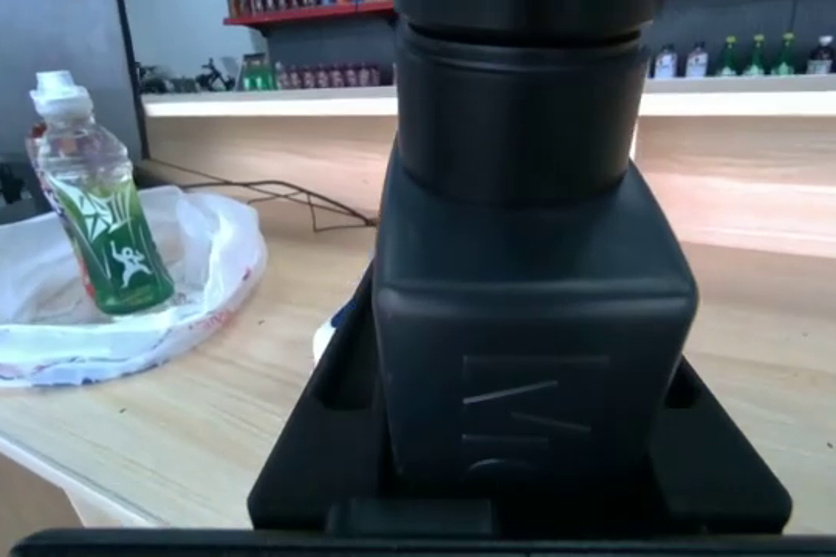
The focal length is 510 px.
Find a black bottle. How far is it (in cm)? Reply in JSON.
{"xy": [536, 285], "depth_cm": 5.6}
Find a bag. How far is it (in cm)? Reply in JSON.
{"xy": [41, 339], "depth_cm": 42.4}
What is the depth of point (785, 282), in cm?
48.7
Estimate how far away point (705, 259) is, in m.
0.549
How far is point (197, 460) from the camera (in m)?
0.341
